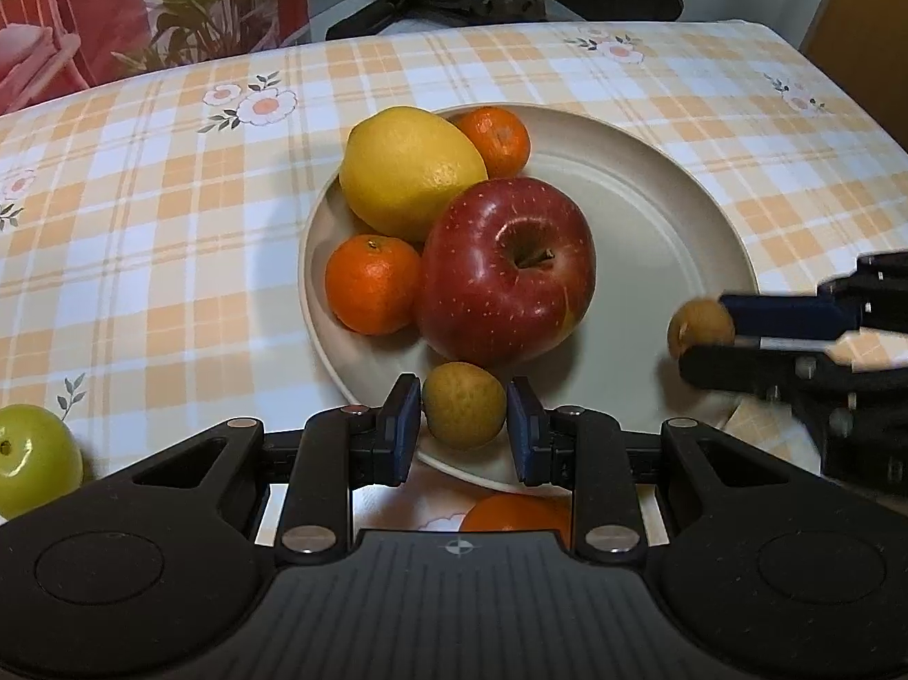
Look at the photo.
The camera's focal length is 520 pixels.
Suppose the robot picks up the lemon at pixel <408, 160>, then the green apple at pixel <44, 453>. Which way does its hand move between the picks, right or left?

Left

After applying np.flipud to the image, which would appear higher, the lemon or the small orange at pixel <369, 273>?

The small orange

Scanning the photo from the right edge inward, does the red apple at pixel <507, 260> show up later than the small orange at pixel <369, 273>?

No

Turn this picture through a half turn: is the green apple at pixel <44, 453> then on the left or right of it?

Right

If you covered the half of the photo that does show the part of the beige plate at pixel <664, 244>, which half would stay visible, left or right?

Left

